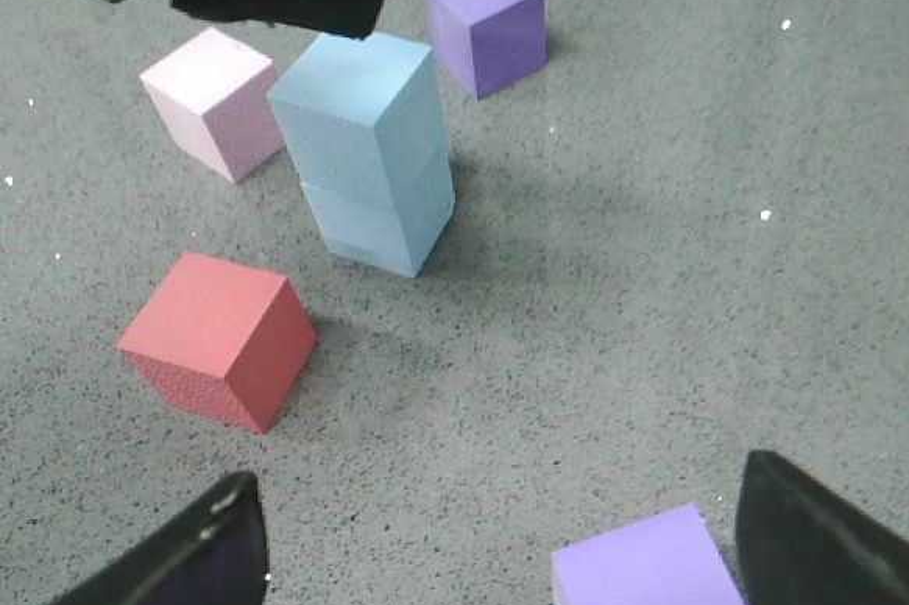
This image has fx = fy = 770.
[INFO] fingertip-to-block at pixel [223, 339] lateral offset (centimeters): left 13
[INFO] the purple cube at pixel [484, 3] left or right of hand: left
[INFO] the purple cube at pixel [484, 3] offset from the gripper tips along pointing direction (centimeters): 44
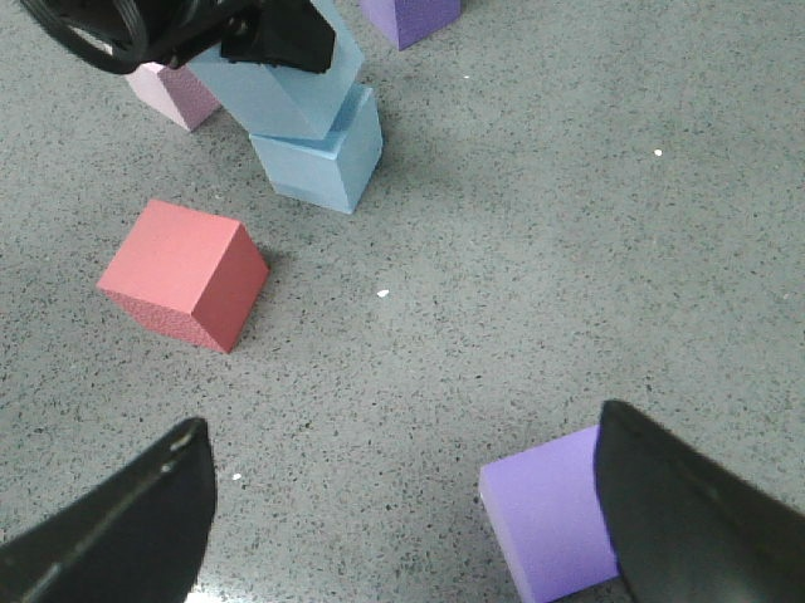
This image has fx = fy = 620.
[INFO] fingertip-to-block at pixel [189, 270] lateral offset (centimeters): left 12
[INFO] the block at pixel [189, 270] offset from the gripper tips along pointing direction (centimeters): 23
